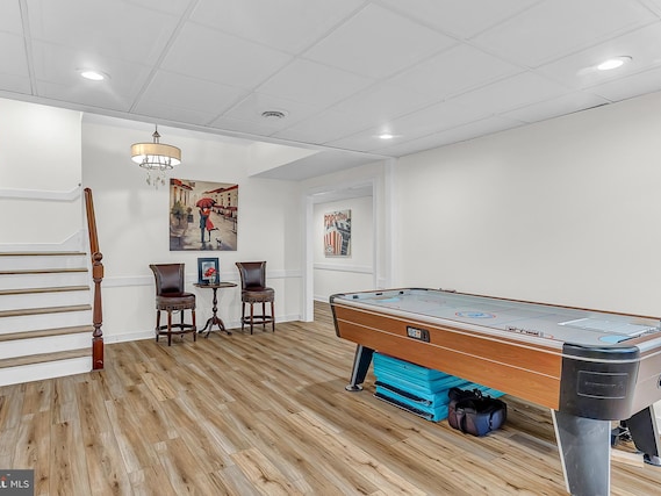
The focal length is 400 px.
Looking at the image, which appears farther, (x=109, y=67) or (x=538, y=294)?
(x=538, y=294)

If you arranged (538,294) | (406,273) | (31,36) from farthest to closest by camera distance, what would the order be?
1. (406,273)
2. (538,294)
3. (31,36)

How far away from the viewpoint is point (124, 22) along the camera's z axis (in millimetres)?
1876

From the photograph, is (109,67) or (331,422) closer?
(109,67)

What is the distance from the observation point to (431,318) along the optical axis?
2.64m

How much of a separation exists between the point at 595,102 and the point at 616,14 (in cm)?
137

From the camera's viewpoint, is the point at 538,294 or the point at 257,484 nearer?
the point at 257,484

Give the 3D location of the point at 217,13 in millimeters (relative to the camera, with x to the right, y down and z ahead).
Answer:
(-509, -1059, 1813)

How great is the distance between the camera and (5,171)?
4.81 metres

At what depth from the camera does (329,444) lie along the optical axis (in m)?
2.62

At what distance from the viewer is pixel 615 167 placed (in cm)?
303

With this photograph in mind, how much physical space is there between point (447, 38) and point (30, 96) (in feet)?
9.31

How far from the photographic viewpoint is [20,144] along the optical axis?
16.1ft

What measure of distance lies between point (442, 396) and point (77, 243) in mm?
4846

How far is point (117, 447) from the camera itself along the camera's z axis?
256cm

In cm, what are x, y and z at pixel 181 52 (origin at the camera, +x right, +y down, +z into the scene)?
(-81, -106, 219)

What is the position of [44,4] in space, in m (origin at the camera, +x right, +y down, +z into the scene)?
(-1.23, -1.05, 1.72)

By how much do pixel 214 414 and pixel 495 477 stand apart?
1982 millimetres

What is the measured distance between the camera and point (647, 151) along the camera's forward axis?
287 centimetres

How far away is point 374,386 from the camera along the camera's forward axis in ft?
12.2

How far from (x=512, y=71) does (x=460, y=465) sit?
7.85 feet

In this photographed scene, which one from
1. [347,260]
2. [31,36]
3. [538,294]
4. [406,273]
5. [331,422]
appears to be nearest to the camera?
[31,36]

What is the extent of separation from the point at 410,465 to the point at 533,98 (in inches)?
103
